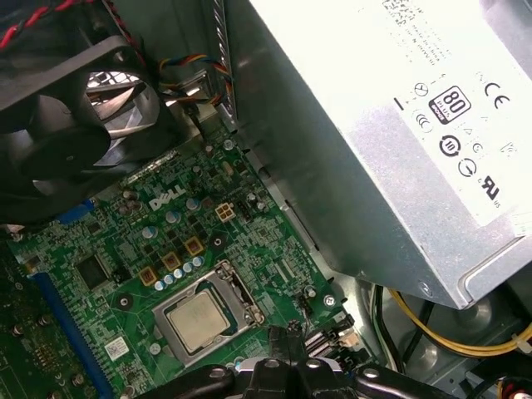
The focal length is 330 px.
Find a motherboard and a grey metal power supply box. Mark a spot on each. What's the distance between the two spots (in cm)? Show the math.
Motherboard: pixel (169, 282), depth: about 22.0 cm
Grey metal power supply box: pixel (379, 108), depth: about 10.0 cm
Gap in the image plane: about 12.9 cm
Depth gap = 22.0 - 10.0 = 12.0 cm
Straight-line distance = sqrt(gap in the image plane^2 + depth gap^2) = sqrt(12.9^2 + 12.0^2) = 17.6 cm
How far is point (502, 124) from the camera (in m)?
0.10
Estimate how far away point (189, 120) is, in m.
0.21
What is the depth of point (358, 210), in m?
0.12
